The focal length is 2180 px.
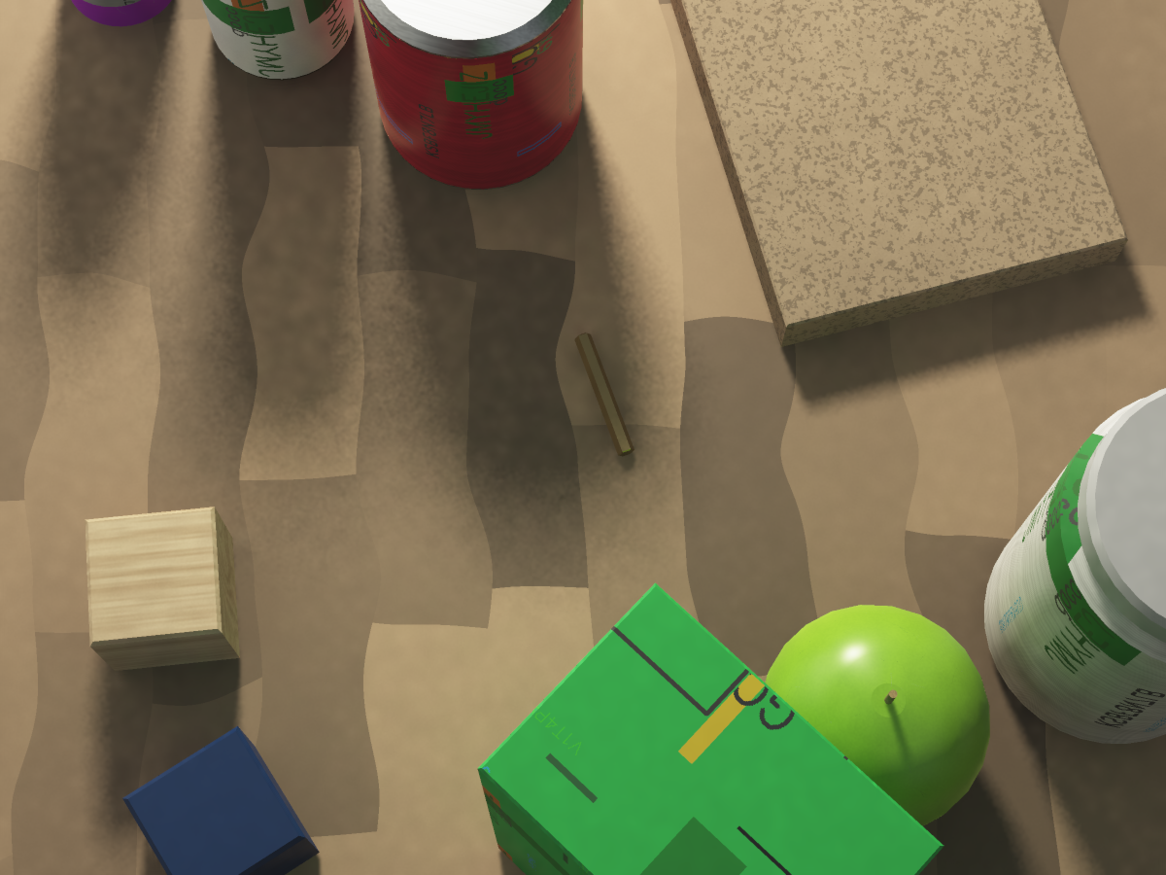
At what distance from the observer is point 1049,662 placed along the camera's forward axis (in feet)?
2.208

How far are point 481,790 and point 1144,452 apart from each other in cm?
24.9

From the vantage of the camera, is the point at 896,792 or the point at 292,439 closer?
the point at 896,792

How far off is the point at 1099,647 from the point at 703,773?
0.144m

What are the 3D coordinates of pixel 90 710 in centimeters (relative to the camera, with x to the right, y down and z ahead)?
(-16.5, 9.1, 72.8)

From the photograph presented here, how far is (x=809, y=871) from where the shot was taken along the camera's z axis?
0.544 metres

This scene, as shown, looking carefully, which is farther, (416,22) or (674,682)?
(416,22)

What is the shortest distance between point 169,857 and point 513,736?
0.170m

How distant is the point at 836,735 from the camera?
66.3 cm

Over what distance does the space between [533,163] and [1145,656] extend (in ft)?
0.943

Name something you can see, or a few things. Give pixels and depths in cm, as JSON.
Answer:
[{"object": "cube", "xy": [161, 589], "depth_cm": 69.8}]

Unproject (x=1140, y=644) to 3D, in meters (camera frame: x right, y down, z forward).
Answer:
(0.156, 0.058, 0.608)

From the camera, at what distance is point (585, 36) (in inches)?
31.67

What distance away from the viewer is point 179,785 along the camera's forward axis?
67.9 centimetres

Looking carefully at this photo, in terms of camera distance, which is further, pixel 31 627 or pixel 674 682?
pixel 31 627

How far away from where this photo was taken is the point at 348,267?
2.548 ft

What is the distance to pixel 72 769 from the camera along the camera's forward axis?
722 millimetres

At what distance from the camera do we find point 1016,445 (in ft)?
2.487
